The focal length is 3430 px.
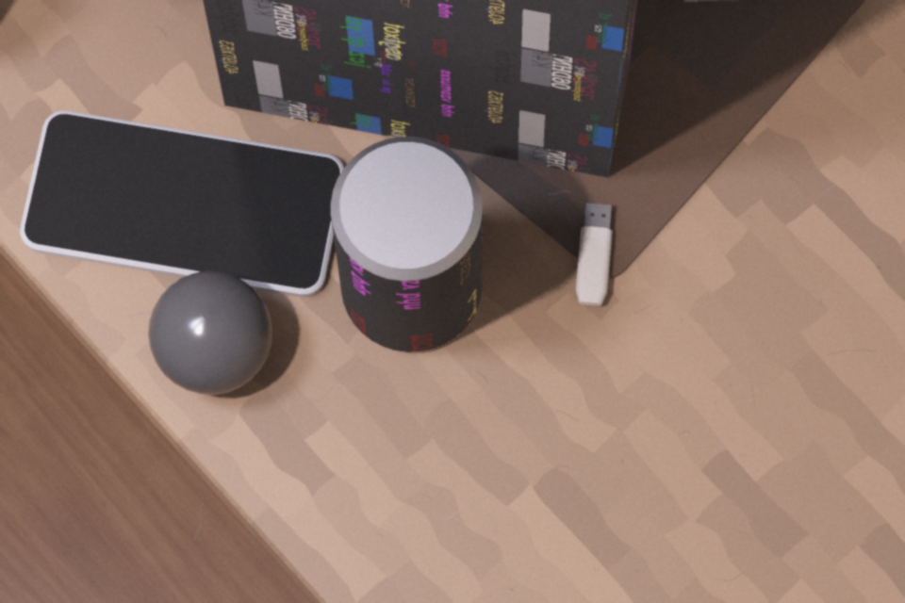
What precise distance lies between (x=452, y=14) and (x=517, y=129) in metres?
0.132

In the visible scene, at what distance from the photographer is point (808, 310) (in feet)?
5.252

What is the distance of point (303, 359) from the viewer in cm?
159.6

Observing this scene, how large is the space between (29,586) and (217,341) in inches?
38.68

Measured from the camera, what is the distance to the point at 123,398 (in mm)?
2526

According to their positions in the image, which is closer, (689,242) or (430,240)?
(430,240)

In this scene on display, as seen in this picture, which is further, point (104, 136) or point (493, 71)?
point (104, 136)

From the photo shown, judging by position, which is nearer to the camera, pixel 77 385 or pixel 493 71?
pixel 493 71

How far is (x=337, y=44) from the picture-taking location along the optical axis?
1.519 meters

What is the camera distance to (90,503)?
2.503 metres

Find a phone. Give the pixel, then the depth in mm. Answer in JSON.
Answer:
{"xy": [181, 203], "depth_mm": 1610}

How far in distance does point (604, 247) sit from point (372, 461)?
0.147 meters

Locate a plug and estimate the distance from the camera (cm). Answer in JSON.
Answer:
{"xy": [594, 254], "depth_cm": 159.9}

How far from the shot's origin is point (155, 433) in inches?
99.13

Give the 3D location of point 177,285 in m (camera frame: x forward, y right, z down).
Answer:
(1.559, -0.125, -0.007)

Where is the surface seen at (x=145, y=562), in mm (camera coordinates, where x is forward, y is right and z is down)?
(2490, -223, 190)

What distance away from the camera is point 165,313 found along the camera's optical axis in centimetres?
155.1

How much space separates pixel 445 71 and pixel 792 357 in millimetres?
218

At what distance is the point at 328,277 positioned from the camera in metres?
1.607
